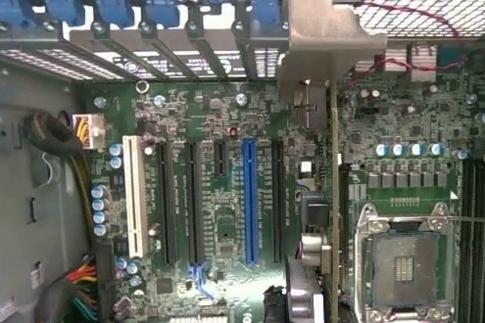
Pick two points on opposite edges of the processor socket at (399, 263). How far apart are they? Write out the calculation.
Real span ≈ 7.6 cm
Endpoints: (353, 264), (451, 263)
Span in pixels = √((451 − 353)² + (264 − 263)²) = 98 px
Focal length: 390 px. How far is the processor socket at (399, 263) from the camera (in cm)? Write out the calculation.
Depth = focal length × real span ÷ span in pixels = 390 × 7.6 ÷ 98 = 30.2 cm
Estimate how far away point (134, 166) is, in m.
0.268
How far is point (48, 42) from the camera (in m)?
0.168
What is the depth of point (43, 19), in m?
0.162
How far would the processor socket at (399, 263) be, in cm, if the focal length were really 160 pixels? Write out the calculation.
Depth = focal length × real span ÷ span in pixels = 160 × 7.6 ÷ 98 = 12.4 cm
